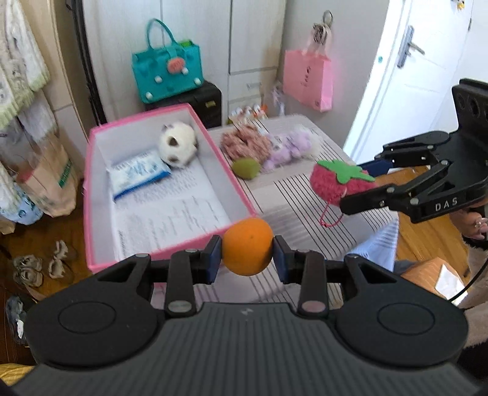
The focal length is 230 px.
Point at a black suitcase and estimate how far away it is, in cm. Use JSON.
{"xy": [206, 99], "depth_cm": 96.4}
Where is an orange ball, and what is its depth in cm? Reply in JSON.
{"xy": [248, 241], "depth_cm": 14.3}
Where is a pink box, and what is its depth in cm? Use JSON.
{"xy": [114, 142], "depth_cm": 38.9}
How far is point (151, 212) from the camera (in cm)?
36.9
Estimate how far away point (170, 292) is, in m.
0.067
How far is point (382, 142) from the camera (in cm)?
111.3
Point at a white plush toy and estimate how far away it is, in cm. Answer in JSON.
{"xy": [178, 138], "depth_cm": 38.6}
